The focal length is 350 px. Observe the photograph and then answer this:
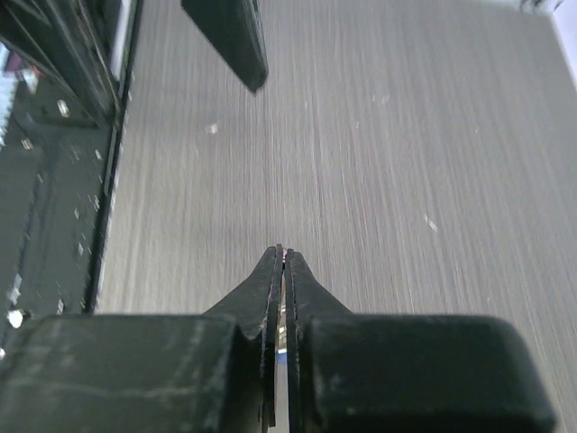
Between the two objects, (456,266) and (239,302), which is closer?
(239,302)

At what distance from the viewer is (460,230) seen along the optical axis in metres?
0.446

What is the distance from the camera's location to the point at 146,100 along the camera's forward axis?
0.415 meters

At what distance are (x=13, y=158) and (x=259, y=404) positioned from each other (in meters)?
0.414

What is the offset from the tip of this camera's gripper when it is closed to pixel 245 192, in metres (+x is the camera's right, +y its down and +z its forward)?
(-0.047, -0.045, 0.253)

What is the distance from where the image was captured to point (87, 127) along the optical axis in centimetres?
38.6

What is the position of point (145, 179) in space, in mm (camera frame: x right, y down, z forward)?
(-157, -39, 383)

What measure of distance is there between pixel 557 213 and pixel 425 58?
29.6 cm

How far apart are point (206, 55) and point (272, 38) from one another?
98mm

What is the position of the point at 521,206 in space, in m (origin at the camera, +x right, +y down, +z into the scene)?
(0.319, -0.014, 0.481)

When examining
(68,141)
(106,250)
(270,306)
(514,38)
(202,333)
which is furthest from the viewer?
(514,38)

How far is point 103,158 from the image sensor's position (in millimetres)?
380

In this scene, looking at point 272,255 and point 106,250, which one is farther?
point 106,250

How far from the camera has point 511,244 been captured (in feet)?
1.500

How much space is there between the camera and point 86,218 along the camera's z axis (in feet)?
1.166

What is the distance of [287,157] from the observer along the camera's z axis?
430mm

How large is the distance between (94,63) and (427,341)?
0.147m

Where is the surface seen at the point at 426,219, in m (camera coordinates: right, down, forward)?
(0.172, 0.004, 0.441)

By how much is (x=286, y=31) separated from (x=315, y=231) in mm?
296

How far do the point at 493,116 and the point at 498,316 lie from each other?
297 millimetres

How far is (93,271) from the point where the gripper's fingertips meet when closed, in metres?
0.273

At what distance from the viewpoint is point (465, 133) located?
0.504 m

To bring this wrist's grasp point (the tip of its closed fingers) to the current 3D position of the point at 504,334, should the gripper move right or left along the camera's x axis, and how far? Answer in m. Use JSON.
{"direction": "right", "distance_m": 0.023}

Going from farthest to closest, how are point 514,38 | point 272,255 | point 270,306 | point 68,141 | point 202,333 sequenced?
1. point 514,38
2. point 68,141
3. point 272,255
4. point 270,306
5. point 202,333

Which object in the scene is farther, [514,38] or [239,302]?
[514,38]

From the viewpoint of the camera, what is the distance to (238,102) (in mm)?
441

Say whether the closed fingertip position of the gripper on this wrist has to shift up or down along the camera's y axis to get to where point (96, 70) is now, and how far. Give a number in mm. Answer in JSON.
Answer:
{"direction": "up", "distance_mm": 73}
